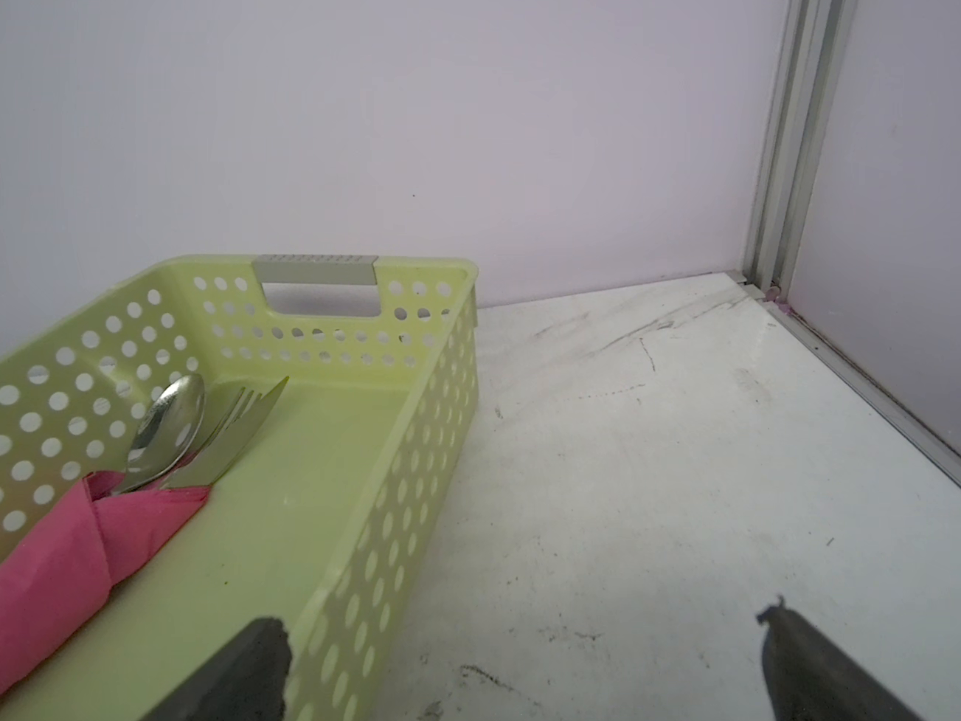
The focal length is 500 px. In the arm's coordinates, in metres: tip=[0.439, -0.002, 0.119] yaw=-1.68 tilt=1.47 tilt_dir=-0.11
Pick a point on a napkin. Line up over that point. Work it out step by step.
Napkin: pixel (9, 616)
Spot straight below the gripper: below the picture
Gap right in the picture ≈ -0.193 m
Gap up in the picture ≈ 0.058 m
Picture right, in the arm's axes = (cos(yaw), sin(yaw)) = (cos(-1.68), sin(-1.68)) = (-0.109, -0.994)
Picture up, in the arm's axes = (-sin(yaw), cos(yaw)) = (0.994, -0.109)
Move = gap right × picture right + gap up × picture up = -0.193 × (-0.109, -0.994) + 0.058 × (0.994, -0.109) = (0.079, 0.186) m
Goal = tip + move = (0.439, -0.002) + (0.079, 0.186) = (0.518, 0.184) m
Length of the move = √(0.079² + 0.186²) = 0.202 m
Lined up before the move (within 0.02 m)? 0.202 ≥ 0.02, so no
